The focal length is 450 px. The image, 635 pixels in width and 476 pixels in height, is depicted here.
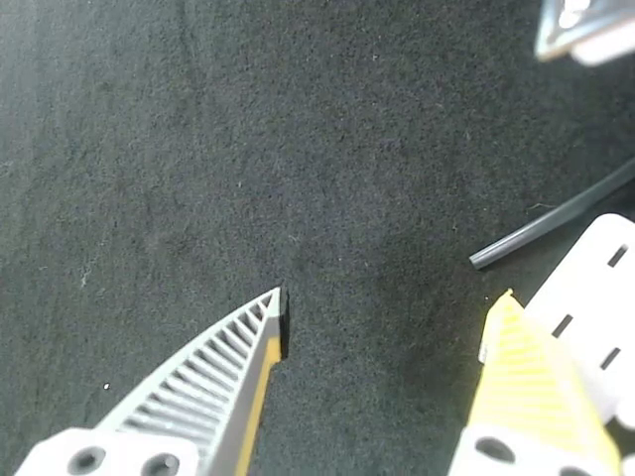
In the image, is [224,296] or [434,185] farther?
[224,296]

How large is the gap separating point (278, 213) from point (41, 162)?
0.151 m

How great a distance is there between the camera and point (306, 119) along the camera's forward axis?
18.1 cm

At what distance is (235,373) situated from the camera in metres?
0.095

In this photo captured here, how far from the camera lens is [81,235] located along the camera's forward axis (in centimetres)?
22.0

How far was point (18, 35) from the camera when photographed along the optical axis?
0.913 ft

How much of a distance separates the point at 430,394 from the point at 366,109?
103mm

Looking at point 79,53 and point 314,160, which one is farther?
point 79,53

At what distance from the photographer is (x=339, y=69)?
17.9 centimetres

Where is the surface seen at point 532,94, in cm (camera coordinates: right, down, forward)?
(7.3, -4.5, 14.8)

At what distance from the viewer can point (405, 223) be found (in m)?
0.156

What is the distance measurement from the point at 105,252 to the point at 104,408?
0.225 feet

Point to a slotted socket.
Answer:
(595, 289)

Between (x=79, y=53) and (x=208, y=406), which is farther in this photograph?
(x=79, y=53)

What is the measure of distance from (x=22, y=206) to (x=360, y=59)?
0.637 feet

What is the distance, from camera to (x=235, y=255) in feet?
0.595

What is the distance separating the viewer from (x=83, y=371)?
20.2 cm

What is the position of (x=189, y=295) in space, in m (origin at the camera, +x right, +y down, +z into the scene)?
(-0.049, 0.026, 0.187)
